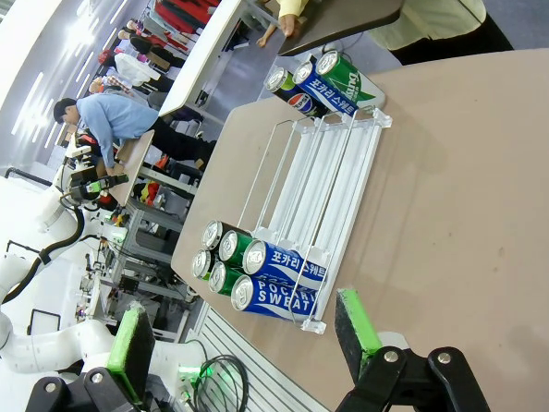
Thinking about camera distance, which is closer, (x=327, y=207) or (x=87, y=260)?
(x=327, y=207)

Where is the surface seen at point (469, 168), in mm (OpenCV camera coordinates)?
(264, -52, 404)

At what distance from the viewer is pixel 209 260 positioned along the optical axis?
0.575 meters

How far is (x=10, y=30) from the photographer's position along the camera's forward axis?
2.681m

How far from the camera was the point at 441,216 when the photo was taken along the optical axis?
41.9 cm

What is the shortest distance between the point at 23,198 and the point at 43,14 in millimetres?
2372

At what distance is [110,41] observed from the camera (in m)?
4.049

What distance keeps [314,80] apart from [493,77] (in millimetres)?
302

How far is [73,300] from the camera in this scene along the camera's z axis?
2.163 meters

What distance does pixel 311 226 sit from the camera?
1.981 feet

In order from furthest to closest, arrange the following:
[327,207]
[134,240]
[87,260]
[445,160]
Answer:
[87,260], [134,240], [327,207], [445,160]

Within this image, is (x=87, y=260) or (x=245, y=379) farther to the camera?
(x=87, y=260)

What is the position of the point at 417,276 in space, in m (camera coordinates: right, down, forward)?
(0.191, 0.093, 0.417)

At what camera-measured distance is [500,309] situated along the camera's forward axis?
12.25 inches

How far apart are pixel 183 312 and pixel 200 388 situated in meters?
2.067

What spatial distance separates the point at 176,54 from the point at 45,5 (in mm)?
1990

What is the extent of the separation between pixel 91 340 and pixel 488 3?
95.77 inches

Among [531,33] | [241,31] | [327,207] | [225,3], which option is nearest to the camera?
[327,207]

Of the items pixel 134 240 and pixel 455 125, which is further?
pixel 134 240

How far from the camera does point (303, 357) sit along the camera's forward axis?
515 mm

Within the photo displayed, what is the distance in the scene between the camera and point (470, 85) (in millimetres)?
436

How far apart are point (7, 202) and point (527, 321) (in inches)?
146.53

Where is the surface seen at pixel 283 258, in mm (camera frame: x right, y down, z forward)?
(13, 74, 474)
